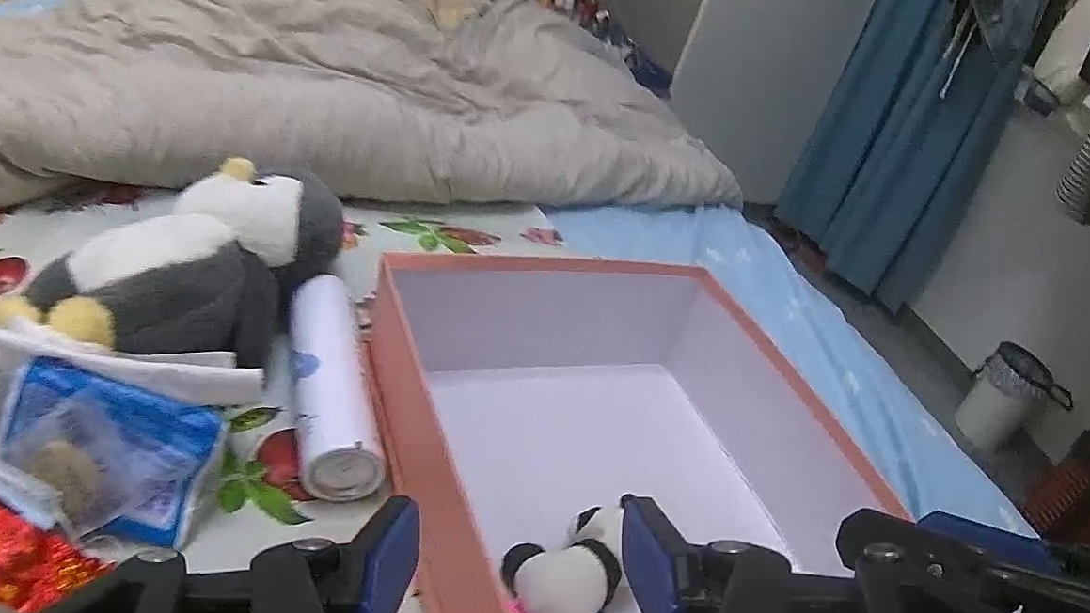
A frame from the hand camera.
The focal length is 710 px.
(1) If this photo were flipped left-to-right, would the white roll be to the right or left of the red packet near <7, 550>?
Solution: Left
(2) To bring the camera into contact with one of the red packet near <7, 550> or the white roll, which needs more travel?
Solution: The white roll
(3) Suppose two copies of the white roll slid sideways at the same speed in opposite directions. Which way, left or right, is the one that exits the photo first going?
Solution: Left
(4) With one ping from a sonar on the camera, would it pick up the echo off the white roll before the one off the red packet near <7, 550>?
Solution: No
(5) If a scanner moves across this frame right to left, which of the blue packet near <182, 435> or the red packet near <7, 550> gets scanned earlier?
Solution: The blue packet
